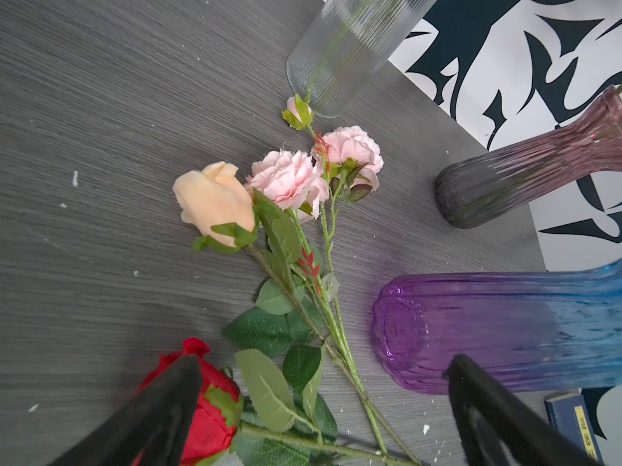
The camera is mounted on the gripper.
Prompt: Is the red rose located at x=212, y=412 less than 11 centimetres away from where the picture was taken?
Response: no

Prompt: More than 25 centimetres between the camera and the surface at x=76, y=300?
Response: no

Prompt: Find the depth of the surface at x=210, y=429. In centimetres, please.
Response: 14

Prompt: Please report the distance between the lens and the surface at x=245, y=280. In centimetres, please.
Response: 22

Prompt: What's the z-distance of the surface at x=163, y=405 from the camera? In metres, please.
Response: 0.08

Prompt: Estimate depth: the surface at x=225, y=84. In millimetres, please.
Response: 253

